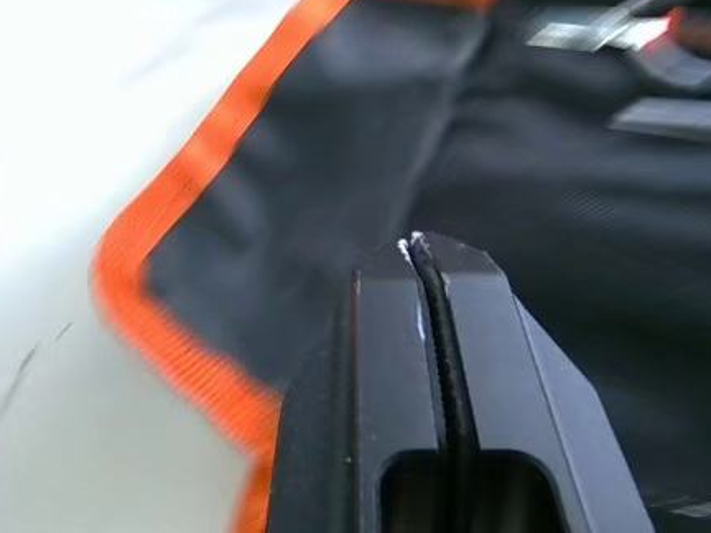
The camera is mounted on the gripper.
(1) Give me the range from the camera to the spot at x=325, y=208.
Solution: About 15.1 centimetres from the camera.
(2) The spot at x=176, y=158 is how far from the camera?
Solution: Somewhere near 15.1 centimetres.
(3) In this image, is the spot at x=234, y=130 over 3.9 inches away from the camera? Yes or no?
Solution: yes
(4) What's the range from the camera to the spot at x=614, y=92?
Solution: The depth is 15.5 centimetres.
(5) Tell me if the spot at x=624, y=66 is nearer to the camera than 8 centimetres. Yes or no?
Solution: no
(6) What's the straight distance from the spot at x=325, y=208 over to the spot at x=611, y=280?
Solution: Best guess: 6.4 centimetres.
